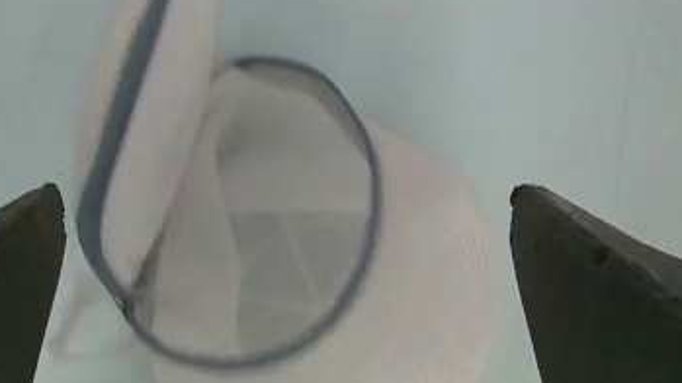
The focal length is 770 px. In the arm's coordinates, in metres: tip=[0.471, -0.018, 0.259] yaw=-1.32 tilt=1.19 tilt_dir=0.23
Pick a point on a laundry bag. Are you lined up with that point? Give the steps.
Laundry bag: pixel (319, 319)
Going straight down, the gripper lands at: (277, 303)
Error right in the image: about 0.021 m
Error up in the image: about -0.007 m
Image right, in the arm's axes = (cos(yaw), sin(yaw)) = (cos(-1.32), sin(-1.32)) = (0.248, -0.969)
Image up, in the arm's axes = (-sin(yaw), cos(yaw)) = (0.969, 0.248)
Move = error right * image right + error up * image up = 0.021 * (0.248, -0.969) + (-0.007) * (0.969, 0.248) = (-0.002, -0.022) m
Goal = tip + move = (0.471, -0.018) + (-0.002, -0.022) = (0.469, -0.040) m
Length of the move = sqrt((-0.002)^2 + (-0.022)^2) = 0.022 m
Lined up (within 0.02 m)? 0.022 >= 0.02, so no
